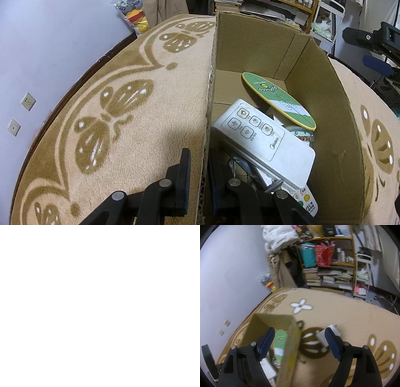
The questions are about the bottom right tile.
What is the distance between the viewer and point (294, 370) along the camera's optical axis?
0.562ft

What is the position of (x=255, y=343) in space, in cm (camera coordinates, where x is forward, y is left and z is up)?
(6.9, 4.8, -3.9)

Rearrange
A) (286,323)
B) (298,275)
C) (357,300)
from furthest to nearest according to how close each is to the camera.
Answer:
(298,275)
(357,300)
(286,323)

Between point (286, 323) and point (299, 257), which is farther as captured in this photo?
point (299, 257)

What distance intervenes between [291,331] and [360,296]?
101.4 cm

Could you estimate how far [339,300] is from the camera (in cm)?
32.5

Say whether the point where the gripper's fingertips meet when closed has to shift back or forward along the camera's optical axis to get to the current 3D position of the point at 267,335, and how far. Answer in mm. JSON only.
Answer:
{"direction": "back", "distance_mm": 43}

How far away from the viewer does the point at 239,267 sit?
0.721 meters

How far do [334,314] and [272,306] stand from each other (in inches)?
13.23

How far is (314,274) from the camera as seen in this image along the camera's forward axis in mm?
913

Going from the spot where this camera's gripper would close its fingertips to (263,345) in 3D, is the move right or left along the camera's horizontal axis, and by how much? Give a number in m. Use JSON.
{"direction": "left", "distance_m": 0.040}

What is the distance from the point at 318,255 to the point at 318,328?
744 mm

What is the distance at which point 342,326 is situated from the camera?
0.236 metres

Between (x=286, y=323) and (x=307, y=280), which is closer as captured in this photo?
(x=286, y=323)

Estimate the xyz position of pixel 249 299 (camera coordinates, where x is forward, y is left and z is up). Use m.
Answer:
(0.997, 0.772, 0.124)

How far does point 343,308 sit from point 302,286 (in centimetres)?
96.6

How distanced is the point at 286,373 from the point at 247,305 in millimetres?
1185

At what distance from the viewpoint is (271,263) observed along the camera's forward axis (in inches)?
33.47

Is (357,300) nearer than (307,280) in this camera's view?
Yes

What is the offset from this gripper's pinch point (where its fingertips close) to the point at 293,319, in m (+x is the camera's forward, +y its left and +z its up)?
(0.049, 0.015, 0.008)

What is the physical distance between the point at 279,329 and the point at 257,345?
0.710 feet

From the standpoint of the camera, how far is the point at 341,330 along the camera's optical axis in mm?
227

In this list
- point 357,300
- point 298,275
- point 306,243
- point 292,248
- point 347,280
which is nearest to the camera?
point 357,300

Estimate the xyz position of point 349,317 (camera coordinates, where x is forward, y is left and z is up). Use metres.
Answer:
(0.252, -0.192, -0.036)

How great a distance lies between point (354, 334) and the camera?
202 millimetres

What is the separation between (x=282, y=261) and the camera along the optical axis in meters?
0.876

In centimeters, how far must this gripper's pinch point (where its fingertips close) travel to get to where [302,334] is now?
13.8
